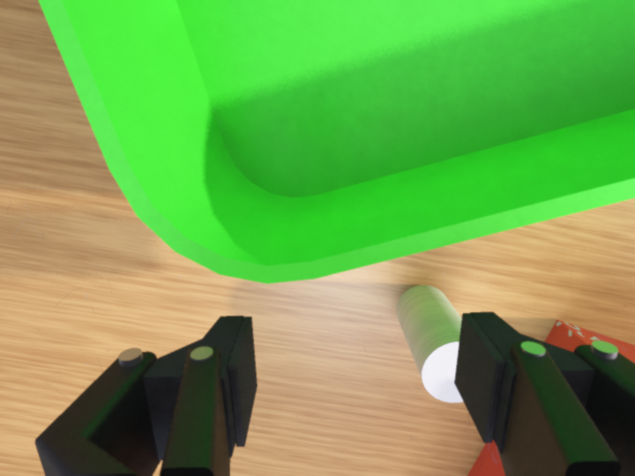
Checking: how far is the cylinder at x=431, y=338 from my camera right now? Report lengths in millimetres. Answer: about 140 millimetres
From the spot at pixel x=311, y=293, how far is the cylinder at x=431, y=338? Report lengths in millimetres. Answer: about 61 millimetres
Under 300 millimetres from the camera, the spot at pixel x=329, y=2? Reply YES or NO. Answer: YES
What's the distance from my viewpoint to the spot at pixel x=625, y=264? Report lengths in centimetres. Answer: about 17.6 centimetres
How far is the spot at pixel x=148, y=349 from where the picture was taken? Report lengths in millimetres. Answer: about 190 millimetres
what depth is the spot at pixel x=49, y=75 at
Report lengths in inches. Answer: about 6.1 inches
